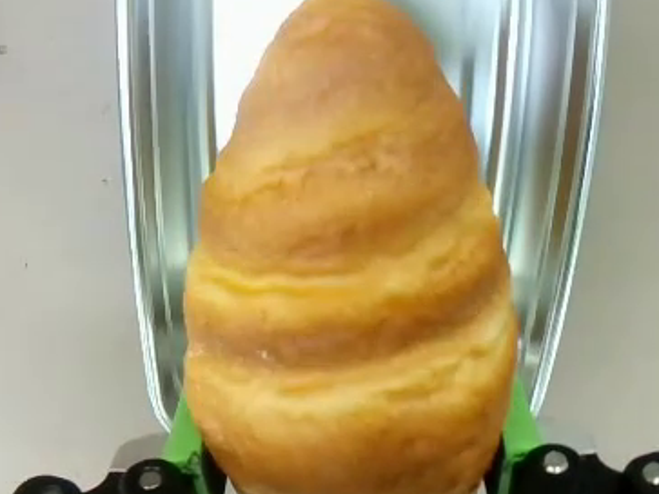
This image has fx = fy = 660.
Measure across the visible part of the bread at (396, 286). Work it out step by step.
Real span ≈ 5.8 cm
Opposite edges: (193, 255), (511, 304)
Span in pixels = sqrt((511 - 193)^2 + (304 - 255)^2) = 322 px
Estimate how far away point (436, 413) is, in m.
0.105
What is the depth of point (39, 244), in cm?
23.9
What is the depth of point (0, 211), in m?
0.235
